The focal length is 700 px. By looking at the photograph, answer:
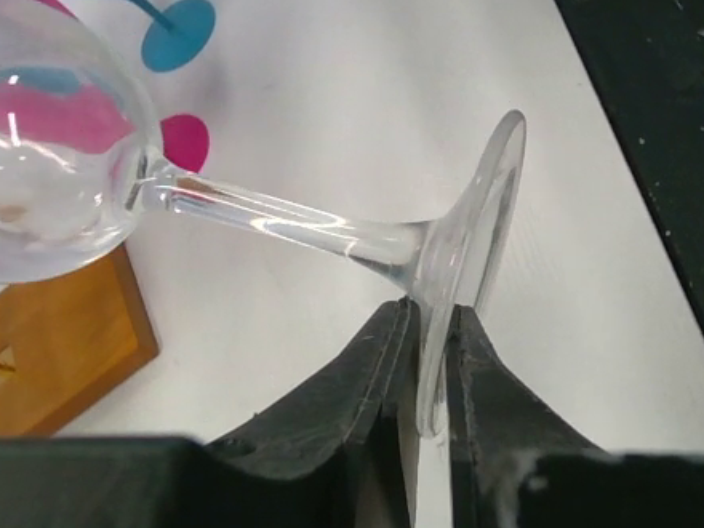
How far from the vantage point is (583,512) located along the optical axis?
3.0 cm

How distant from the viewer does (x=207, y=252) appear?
0.491m

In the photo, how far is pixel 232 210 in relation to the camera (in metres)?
0.164

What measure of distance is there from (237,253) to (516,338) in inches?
8.01

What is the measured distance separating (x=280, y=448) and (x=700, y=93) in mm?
362

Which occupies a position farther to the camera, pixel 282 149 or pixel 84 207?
pixel 282 149

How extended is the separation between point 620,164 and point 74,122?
0.968 ft

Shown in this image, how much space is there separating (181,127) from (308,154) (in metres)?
0.124

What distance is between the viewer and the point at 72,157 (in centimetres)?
15.9

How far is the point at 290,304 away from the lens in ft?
1.446

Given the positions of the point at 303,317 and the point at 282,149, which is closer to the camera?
the point at 303,317

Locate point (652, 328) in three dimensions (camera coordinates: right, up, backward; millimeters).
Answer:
(149, -33, -329)

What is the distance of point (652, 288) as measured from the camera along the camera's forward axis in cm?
33.5

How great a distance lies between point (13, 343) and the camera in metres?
0.518

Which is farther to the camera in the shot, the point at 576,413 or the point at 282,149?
the point at 282,149

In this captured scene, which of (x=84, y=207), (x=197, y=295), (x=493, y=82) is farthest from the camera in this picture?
(x=197, y=295)

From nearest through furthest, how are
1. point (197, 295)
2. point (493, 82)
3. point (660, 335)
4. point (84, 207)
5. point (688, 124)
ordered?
point (84, 207), point (660, 335), point (688, 124), point (493, 82), point (197, 295)

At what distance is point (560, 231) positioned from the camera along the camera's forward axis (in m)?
0.370

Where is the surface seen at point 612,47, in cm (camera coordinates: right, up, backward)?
(15.5, 13.0, -39.3)

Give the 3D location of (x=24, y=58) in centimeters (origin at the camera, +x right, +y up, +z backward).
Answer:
(-7.0, 4.4, -15.9)

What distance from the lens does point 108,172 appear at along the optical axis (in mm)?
161

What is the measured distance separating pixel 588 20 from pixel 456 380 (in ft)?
1.229

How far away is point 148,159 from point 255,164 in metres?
0.338
